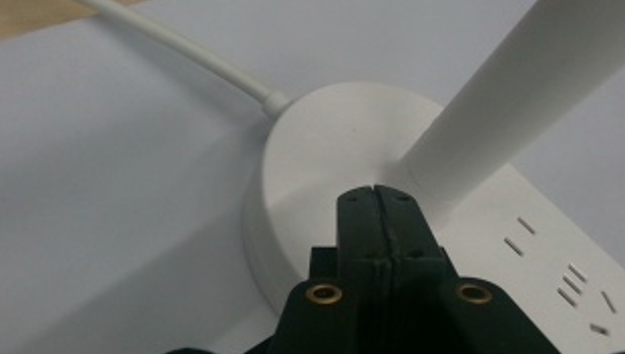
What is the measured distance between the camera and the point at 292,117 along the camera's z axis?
0.145 metres

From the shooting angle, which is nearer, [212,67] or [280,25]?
[212,67]

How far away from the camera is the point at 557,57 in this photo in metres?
0.085

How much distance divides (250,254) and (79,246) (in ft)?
0.165

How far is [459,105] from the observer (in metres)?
0.108

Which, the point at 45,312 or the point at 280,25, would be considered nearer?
the point at 45,312

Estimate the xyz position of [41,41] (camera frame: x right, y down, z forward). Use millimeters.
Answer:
(-99, -50, 166)

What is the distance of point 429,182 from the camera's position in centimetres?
12.4

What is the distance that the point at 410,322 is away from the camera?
0.249 feet

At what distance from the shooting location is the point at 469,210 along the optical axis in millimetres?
147

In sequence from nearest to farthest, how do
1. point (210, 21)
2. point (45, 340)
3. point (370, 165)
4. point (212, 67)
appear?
point (45, 340) → point (370, 165) → point (212, 67) → point (210, 21)

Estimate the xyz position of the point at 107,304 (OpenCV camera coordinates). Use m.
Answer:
(-0.058, 0.037, 0.125)

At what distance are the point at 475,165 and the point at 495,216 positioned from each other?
4.5 centimetres

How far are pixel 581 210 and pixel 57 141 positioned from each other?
23.3cm

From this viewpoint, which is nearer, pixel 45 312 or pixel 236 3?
pixel 45 312

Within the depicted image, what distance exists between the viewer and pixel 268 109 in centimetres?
16.5

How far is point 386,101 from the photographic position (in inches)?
6.40

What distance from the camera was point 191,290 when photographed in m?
0.135

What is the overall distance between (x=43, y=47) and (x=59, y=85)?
19 mm

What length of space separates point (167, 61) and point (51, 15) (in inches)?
2.59

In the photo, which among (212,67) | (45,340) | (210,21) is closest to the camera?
(45,340)

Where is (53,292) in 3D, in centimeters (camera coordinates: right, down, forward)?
(-7.2, 3.2, 12.3)

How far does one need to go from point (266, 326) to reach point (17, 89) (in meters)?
0.116
